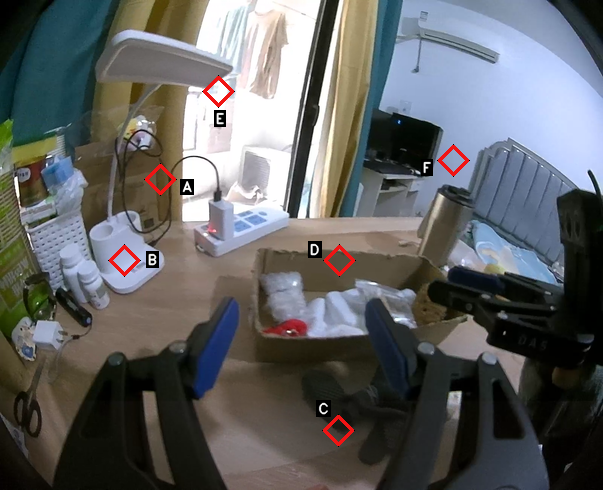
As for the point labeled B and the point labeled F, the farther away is the point labeled F.
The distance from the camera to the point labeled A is 0.42m.
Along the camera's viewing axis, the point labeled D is 0.30m out.
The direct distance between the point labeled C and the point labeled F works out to 2.22m.
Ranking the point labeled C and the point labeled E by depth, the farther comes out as the point labeled E.
